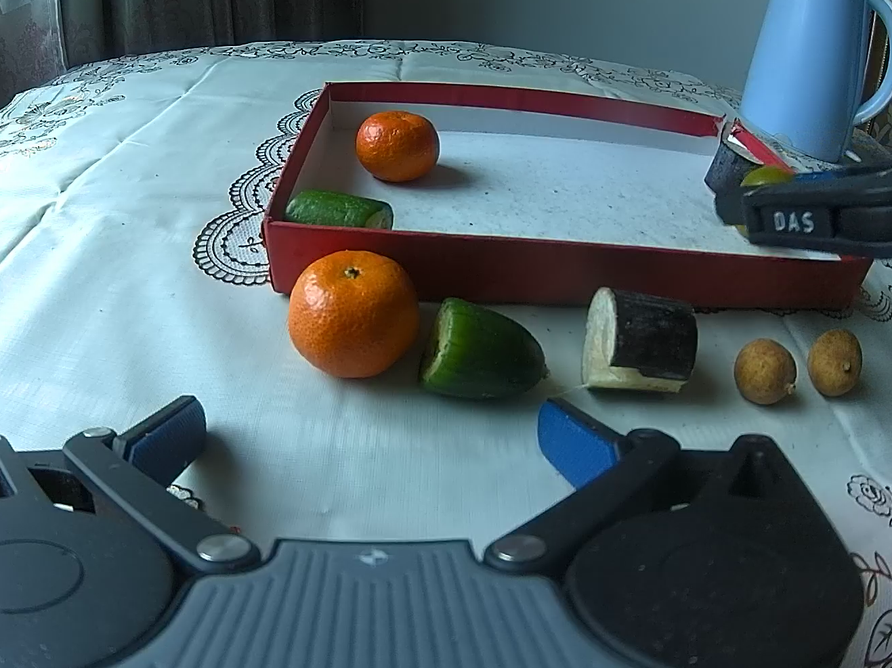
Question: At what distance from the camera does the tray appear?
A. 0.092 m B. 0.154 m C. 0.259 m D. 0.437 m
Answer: C.

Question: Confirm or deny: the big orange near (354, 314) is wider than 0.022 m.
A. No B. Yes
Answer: B.

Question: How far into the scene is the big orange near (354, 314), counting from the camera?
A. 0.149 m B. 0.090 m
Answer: A.

